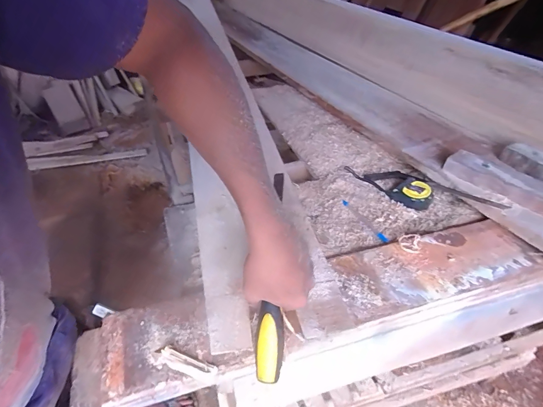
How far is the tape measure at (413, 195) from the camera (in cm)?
66.9
